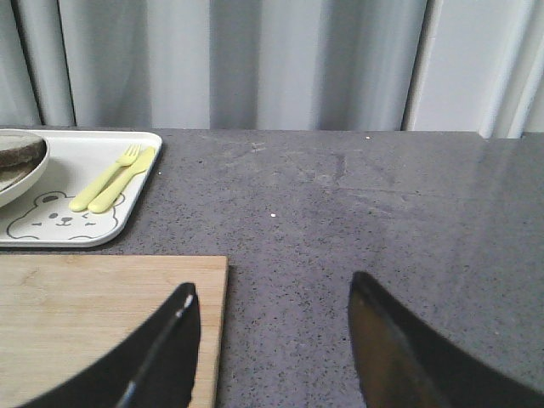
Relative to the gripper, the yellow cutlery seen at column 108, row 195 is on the left.
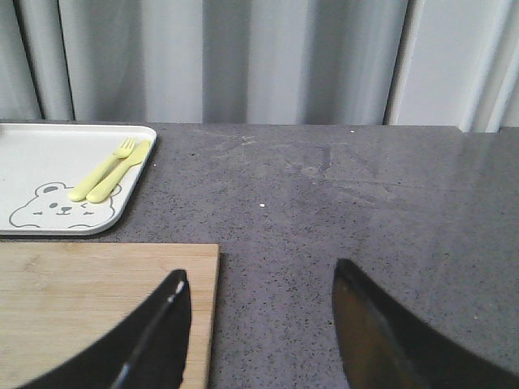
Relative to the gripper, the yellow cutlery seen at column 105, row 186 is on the left.
